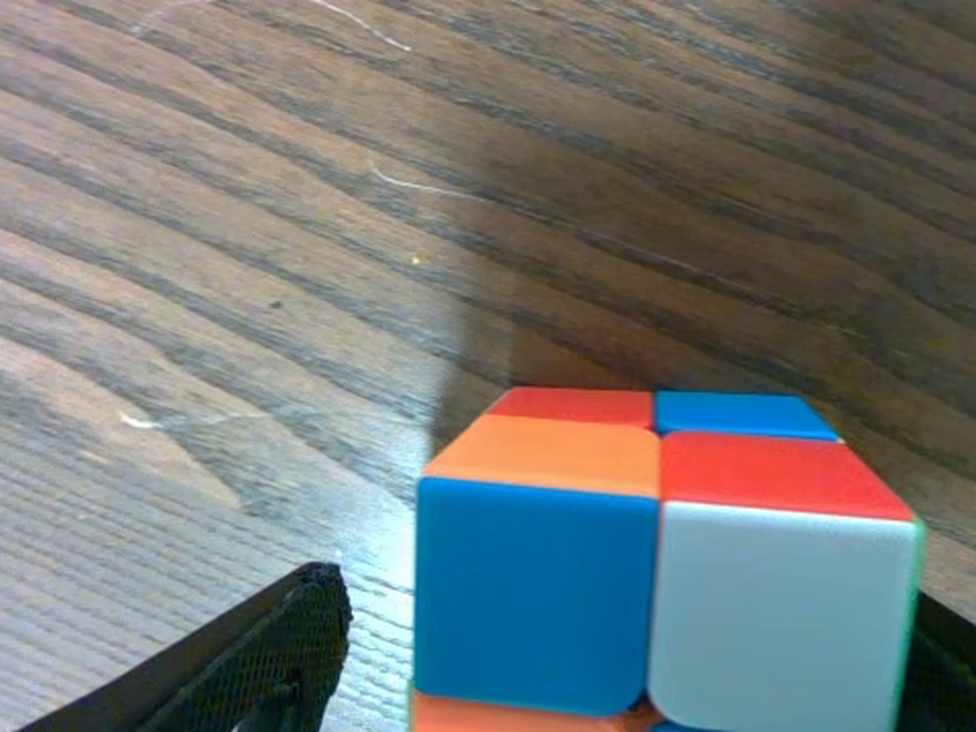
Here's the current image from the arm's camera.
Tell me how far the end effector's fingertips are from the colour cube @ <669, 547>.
Something like 0.035 m.
